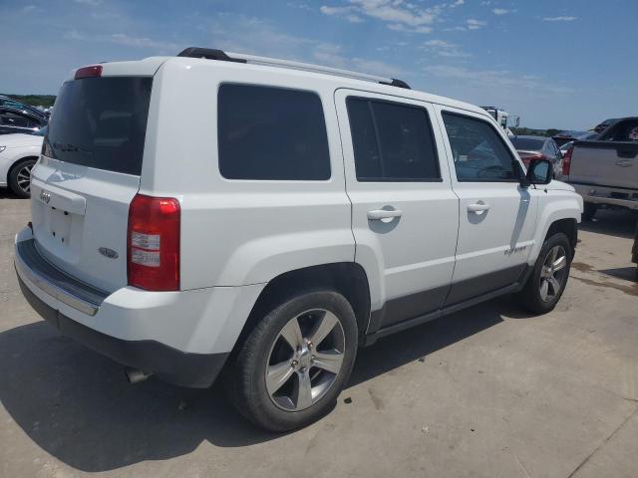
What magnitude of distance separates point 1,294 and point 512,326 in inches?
181

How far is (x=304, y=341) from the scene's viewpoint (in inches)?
110

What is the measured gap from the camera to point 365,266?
291cm

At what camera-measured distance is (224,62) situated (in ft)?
7.95

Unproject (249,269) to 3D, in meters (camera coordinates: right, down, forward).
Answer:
(-0.32, 0.14, 2.37)

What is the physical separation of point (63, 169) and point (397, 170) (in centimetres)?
191

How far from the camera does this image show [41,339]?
3764 millimetres

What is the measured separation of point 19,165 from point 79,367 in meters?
6.68

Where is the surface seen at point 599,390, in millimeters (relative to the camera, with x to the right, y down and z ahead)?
(1912, 1036, 3475)

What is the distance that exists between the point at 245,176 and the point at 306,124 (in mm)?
503

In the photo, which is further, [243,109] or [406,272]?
[406,272]

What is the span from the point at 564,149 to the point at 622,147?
11810 millimetres

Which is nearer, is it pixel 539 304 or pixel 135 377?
pixel 135 377

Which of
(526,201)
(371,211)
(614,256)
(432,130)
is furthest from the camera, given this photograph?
(614,256)

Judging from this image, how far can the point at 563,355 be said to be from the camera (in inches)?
158

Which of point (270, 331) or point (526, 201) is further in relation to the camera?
point (526, 201)

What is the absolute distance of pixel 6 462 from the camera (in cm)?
247

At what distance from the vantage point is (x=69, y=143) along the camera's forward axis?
2807mm

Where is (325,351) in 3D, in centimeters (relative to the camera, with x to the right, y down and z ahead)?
(4, 64, 293)

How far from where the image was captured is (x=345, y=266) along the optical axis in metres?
2.86

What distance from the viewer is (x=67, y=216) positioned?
2611 millimetres

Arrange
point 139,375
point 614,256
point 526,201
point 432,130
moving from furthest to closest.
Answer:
point 614,256
point 526,201
point 432,130
point 139,375

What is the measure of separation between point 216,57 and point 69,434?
2.12 m
